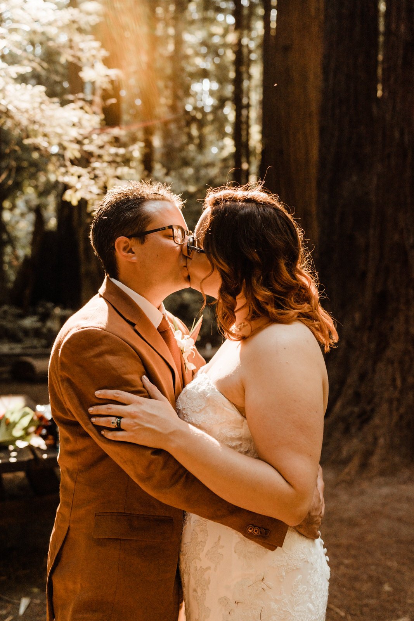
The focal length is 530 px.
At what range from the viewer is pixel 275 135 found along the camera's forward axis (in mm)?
5559

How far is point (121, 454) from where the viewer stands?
1.83 m

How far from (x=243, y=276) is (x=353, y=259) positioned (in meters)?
4.44

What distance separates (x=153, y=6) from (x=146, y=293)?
15730 mm

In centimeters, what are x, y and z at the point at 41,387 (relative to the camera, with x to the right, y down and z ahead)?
(-333, 154, 1072)

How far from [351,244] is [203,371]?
4.31 m

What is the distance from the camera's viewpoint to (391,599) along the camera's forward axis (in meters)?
3.94

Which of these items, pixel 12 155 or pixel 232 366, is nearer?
pixel 232 366

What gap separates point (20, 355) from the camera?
13492 millimetres

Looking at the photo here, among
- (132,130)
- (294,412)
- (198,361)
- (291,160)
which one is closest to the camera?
(294,412)

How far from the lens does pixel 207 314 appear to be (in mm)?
15227

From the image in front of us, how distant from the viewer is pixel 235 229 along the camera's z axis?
2.05m

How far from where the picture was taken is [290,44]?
5613 millimetres

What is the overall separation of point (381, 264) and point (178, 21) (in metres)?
14.6

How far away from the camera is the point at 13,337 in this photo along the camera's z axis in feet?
52.5

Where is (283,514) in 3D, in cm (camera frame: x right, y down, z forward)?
(26, 69, 181)

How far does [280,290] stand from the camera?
6.82ft

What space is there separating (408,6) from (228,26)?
15148 millimetres

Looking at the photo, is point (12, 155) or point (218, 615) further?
point (12, 155)

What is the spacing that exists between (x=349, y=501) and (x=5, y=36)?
5235mm

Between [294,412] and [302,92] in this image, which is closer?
[294,412]

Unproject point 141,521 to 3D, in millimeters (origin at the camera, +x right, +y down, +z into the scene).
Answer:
(-243, 782, 1979)

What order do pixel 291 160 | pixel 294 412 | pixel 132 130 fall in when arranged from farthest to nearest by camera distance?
pixel 132 130 → pixel 291 160 → pixel 294 412
